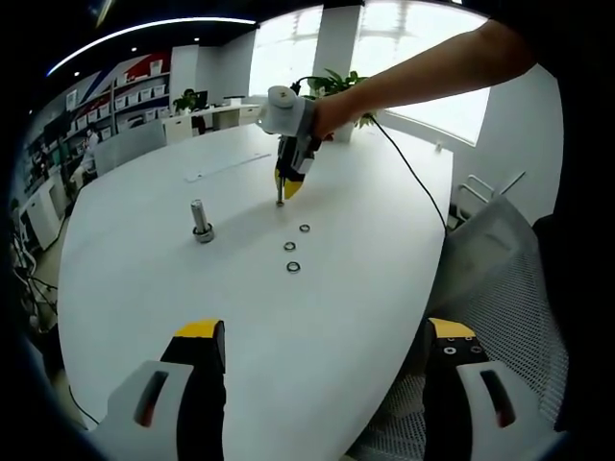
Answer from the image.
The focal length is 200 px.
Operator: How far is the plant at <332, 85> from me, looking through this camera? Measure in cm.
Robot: ~74.9cm.
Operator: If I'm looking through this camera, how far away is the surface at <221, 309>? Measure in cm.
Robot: ~20.5cm.
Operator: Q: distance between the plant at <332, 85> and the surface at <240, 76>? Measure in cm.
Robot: ~371.2cm.
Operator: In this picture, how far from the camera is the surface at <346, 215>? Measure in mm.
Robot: ~390mm.
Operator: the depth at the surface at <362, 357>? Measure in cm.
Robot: ~18.2cm.
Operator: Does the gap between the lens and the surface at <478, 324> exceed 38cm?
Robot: No.
